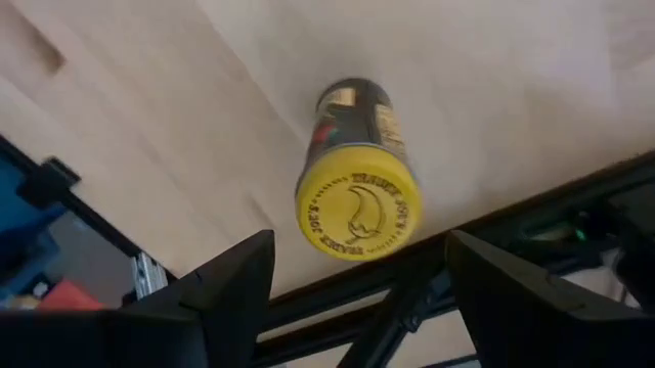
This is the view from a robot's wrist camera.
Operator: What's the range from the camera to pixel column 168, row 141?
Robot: 23.1 cm
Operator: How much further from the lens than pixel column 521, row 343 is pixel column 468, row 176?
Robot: 16.0 cm
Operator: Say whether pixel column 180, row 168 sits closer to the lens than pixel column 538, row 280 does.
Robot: no
